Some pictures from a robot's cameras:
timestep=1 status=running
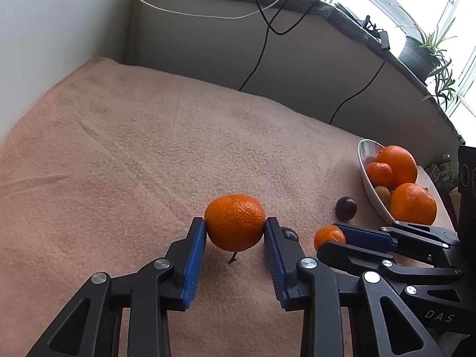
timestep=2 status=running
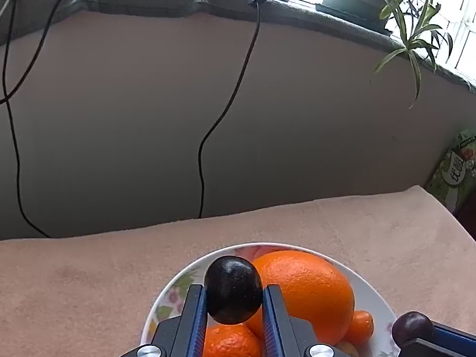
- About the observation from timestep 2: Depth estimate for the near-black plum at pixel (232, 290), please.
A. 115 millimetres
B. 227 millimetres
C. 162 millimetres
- A
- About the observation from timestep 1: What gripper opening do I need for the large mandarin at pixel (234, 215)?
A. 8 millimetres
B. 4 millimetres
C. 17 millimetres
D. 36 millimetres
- D
